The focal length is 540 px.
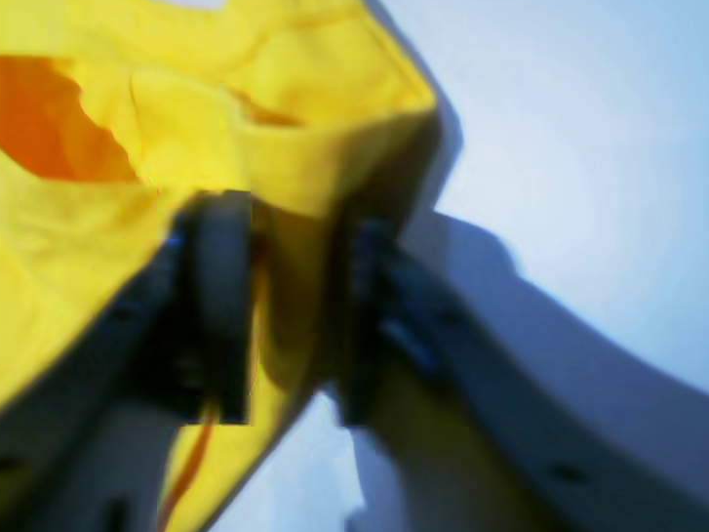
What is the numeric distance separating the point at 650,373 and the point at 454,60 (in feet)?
0.209

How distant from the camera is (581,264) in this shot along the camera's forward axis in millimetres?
94

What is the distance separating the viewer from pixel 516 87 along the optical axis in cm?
9.9

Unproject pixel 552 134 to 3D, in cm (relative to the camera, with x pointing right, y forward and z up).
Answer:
(3.3, 9.6, 2.2)

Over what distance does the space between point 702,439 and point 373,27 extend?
0.306 ft

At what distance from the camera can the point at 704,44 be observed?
0.085m

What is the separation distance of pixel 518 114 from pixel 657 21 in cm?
2.3

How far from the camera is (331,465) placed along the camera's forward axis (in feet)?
0.404

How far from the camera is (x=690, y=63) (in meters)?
0.086

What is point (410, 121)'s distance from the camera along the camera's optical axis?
10.5 centimetres

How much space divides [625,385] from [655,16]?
0.057 meters

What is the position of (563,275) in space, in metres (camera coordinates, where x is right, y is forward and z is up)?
(0.035, 0.096, -0.002)

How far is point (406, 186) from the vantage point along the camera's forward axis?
0.104 meters

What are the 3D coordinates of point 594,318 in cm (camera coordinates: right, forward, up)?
(3.9, 9.4, -0.9)

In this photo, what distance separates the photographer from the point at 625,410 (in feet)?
0.304

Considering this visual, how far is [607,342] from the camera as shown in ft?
0.307

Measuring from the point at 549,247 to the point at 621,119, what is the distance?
0.022 metres

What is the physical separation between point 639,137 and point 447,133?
0.103ft
